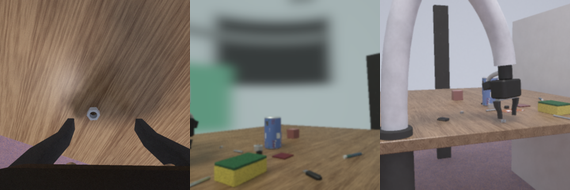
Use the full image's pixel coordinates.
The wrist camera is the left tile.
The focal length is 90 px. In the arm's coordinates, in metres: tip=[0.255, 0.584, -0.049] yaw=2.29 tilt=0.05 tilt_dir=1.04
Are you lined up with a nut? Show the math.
Nut: pixel (93, 116)
Spot straight below the gripper: (103, 115)
Gap right in the image ≈ -0.011 m
Gap up in the image ≈ 0.002 m
Image right, in the arm's axes = (cos(yaw), sin(yaw)) = (cos(2.29), sin(2.29)) = (-0.659, 0.752)
Image up, in the arm's axes = (-sin(yaw), cos(yaw)) = (-0.752, -0.659)
Move = gap right * image right + gap up * image up = -0.011 * (-0.659, 0.752) + 0.002 * (-0.752, -0.659) = (0.006, -0.010) m
Goal = tip + move = (0.255, 0.584) + (0.006, -0.010) = (0.261, 0.574) m
Length of the move = sqrt(0.006^2 + (-0.010)^2) = 0.012 m
Lined up (within 0.02 m)? 0.012 < 0.02, so yes
